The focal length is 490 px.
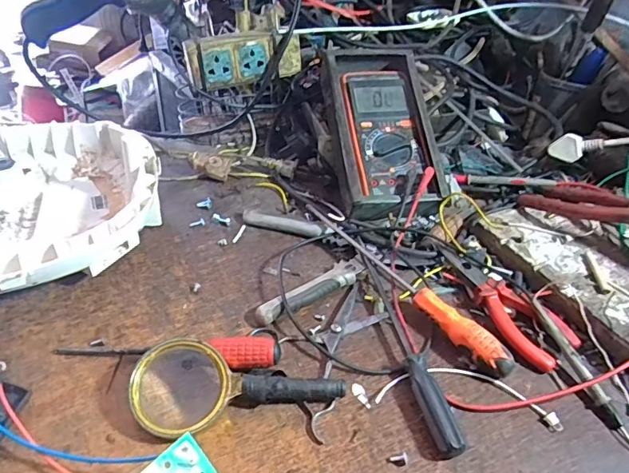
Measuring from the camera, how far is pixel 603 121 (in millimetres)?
634

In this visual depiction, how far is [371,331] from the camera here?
423mm

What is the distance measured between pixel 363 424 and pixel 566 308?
0.719 ft

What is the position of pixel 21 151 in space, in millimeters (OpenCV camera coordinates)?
(-332, -97, 560)

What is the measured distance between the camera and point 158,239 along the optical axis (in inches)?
19.63

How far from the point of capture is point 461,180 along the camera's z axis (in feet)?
1.935

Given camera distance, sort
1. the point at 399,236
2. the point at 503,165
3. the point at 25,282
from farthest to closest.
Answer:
the point at 503,165 → the point at 399,236 → the point at 25,282

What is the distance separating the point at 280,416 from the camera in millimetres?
353

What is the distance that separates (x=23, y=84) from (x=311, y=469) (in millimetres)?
2595

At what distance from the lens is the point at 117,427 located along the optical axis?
0.339 metres

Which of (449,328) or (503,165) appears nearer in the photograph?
(449,328)

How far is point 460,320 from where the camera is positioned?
0.404 meters

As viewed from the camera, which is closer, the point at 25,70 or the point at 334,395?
the point at 334,395

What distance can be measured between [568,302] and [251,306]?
28.1 cm

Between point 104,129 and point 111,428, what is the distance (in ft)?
1.127

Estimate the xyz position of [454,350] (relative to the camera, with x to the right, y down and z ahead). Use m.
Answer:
(0.116, 0.094, 0.408)

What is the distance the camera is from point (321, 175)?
0.614m

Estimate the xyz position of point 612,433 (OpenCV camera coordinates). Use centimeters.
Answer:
(21.9, 14.5, 36.2)

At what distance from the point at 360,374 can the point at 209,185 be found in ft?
0.999

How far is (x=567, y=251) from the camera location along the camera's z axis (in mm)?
484

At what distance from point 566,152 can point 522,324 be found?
0.244 m

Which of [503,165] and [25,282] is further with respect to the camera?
[503,165]

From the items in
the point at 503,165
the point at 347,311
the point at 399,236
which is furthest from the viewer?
the point at 503,165
